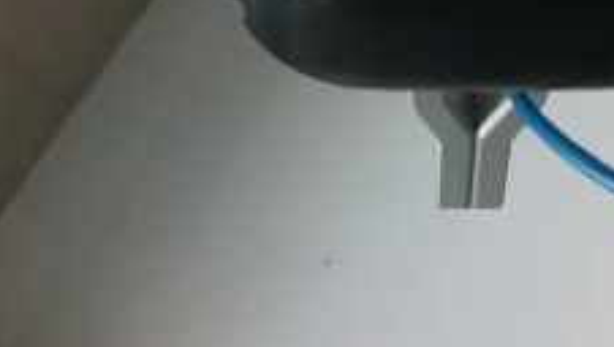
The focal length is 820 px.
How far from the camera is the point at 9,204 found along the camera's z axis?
88.91 inches

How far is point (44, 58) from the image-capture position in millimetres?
2251

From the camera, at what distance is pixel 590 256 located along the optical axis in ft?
3.530

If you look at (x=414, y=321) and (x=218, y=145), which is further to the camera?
(x=218, y=145)

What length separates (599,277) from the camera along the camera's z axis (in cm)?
105.2

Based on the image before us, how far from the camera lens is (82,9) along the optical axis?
228.6cm

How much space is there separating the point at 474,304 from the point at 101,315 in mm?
864

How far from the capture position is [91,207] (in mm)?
1992

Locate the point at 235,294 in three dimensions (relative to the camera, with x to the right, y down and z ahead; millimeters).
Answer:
(-128, 217, 1514)

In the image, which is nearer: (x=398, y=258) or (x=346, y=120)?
(x=398, y=258)

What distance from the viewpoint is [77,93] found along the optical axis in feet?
7.613

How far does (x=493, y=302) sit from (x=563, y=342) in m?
0.131

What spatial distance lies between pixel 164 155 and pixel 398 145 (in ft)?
2.195

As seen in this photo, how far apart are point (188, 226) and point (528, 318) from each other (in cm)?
82.4

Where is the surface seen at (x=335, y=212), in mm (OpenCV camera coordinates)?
(50, 69, 1455)

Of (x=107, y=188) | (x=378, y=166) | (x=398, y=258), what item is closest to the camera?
(x=398, y=258)

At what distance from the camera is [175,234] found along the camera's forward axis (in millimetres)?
1727

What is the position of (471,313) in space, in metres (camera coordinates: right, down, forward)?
(0.233, 0.199, 1.157)

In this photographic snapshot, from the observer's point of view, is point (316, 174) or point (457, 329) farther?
point (316, 174)

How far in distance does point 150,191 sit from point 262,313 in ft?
1.785

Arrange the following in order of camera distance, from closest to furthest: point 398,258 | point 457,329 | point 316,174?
point 457,329, point 398,258, point 316,174

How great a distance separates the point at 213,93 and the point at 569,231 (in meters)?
1.029

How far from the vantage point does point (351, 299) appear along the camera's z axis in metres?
1.323
